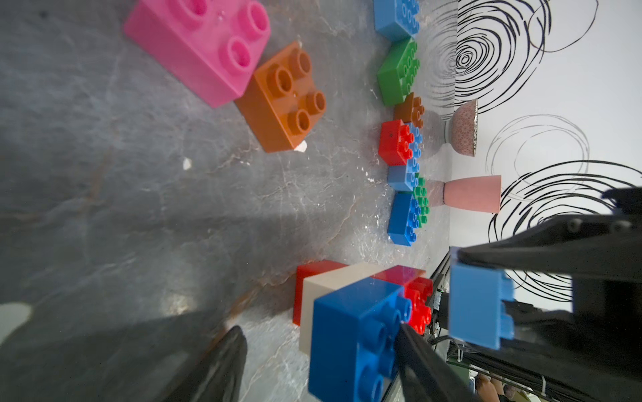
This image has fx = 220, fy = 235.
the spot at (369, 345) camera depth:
7.4 cm
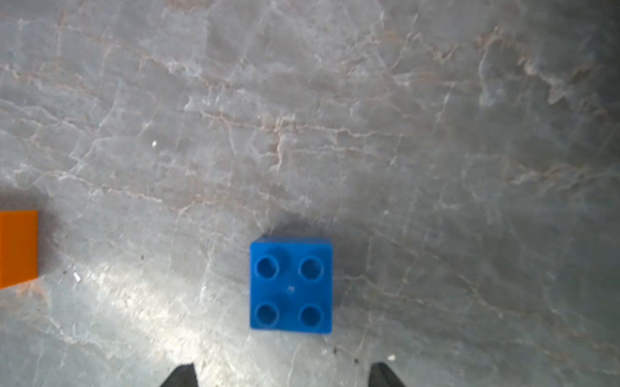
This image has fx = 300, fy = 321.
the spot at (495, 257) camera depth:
13.0 cm
